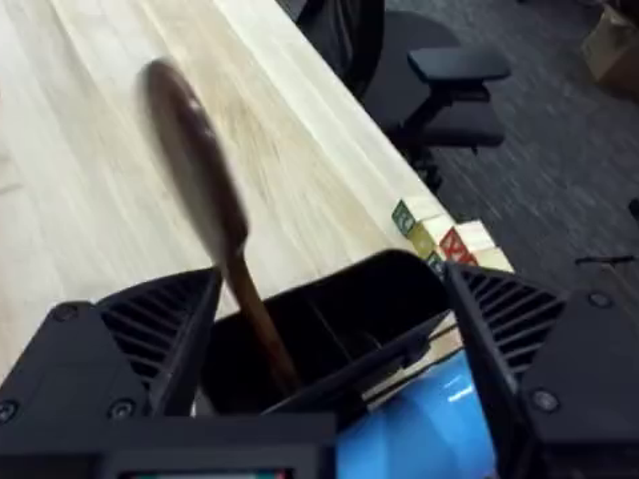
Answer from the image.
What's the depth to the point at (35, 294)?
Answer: I'd say 0.357 meters.
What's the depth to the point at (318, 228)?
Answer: I'd say 0.460 meters.
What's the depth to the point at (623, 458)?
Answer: I'd say 0.103 meters.
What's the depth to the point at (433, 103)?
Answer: I'd say 1.015 meters.
